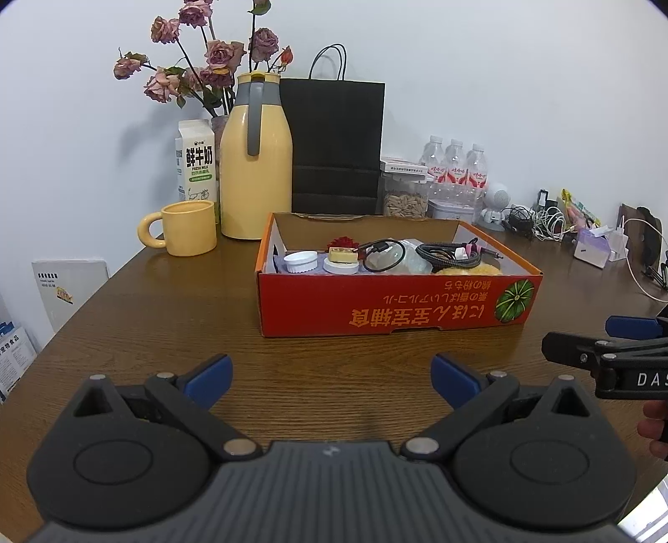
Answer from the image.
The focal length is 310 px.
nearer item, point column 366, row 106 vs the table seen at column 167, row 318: the table seen at column 167, row 318
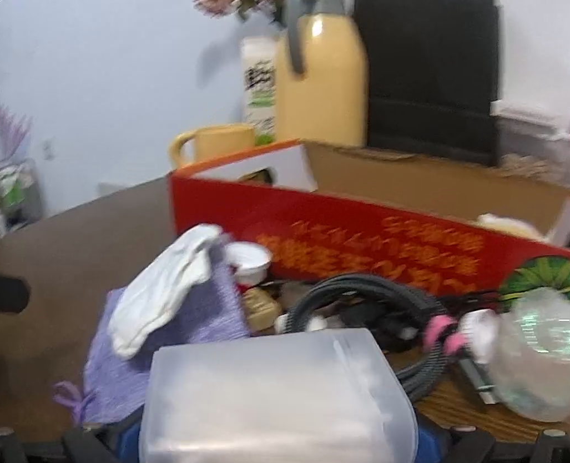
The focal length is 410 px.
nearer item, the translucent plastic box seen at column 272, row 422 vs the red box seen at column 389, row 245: the translucent plastic box
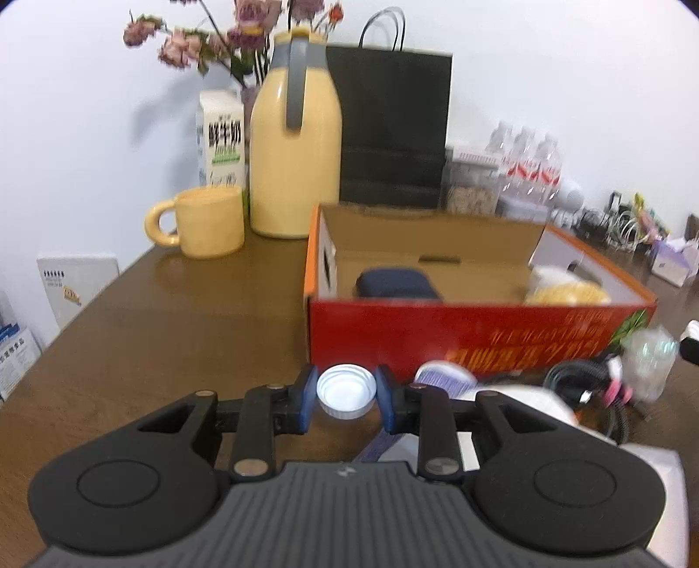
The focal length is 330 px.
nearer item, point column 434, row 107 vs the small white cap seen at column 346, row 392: the small white cap seen at column 346, row 392
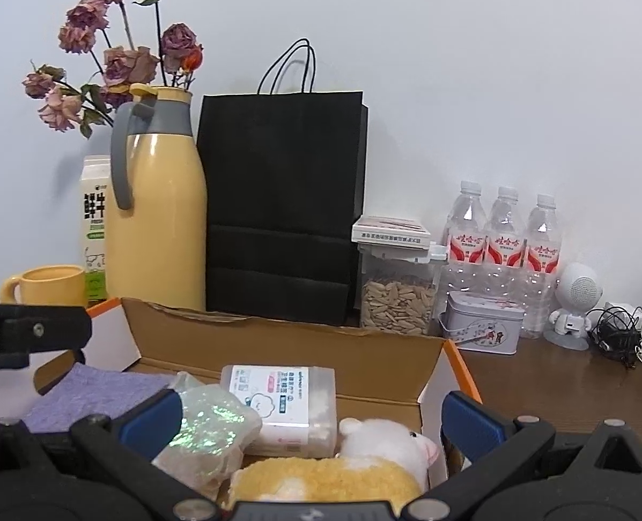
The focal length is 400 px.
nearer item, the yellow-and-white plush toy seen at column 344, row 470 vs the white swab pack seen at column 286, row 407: the yellow-and-white plush toy
